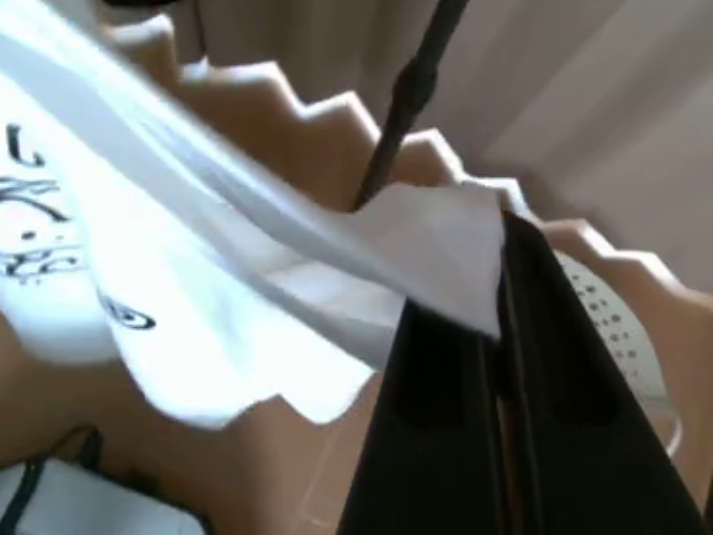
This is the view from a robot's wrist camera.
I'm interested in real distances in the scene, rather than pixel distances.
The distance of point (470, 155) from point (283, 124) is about 0.41 meters.
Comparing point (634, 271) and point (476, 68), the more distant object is point (634, 271).
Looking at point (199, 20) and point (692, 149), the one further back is point (199, 20).
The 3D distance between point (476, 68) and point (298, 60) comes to 0.40 meters.
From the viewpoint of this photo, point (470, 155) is 1.34 meters away.
